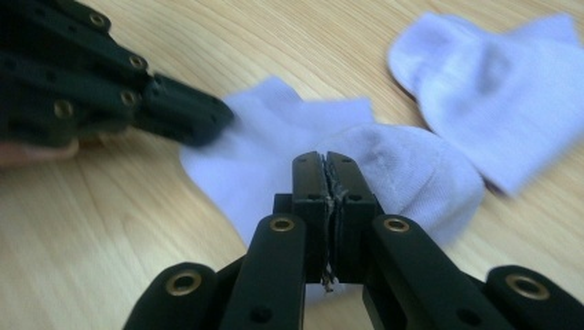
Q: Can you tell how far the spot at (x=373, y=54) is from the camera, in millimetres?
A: 181 mm
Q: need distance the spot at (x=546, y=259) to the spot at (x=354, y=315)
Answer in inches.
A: 3.4 in
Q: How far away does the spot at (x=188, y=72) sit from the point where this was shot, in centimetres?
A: 18.1 cm
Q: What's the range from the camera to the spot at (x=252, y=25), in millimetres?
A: 196 mm
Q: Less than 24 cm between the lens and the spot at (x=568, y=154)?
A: yes
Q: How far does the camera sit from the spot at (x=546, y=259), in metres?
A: 0.129 m
